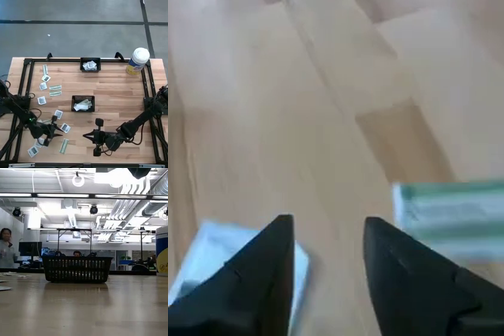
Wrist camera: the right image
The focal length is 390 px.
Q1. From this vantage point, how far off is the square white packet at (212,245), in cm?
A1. approx. 15.0 cm

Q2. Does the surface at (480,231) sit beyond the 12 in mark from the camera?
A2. no

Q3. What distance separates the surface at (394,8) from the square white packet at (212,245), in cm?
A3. approx. 19.0 cm

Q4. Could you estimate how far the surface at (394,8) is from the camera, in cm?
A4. approx. 25.6 cm

